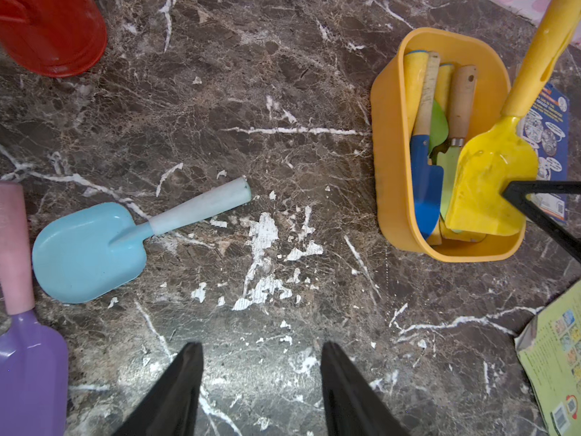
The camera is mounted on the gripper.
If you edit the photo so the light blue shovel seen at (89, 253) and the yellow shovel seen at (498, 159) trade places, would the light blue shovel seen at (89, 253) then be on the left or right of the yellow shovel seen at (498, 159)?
Right.
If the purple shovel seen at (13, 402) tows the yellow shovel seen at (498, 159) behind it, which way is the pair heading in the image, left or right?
Left.
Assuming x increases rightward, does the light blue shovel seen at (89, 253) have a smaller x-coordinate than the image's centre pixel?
Yes.
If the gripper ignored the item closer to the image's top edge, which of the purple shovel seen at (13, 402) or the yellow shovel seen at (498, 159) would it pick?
The purple shovel.
